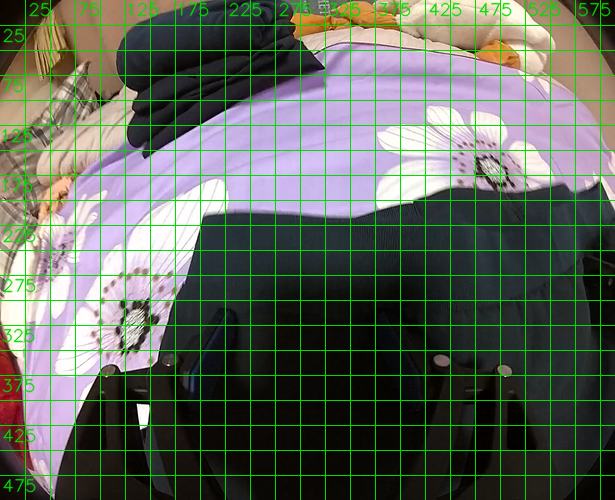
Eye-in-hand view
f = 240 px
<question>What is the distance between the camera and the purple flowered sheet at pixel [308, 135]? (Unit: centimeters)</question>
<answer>~21 centimeters</answer>
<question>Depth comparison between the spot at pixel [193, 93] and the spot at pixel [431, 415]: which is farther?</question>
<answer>the spot at pixel [193, 93]</answer>
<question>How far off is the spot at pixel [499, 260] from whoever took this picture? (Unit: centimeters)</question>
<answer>~11 centimeters</answer>
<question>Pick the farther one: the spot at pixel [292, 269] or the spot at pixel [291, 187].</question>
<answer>the spot at pixel [291, 187]</answer>
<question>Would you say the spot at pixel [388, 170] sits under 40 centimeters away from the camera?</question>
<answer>yep</answer>
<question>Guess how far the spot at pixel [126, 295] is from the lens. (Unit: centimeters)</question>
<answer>~15 centimeters</answer>
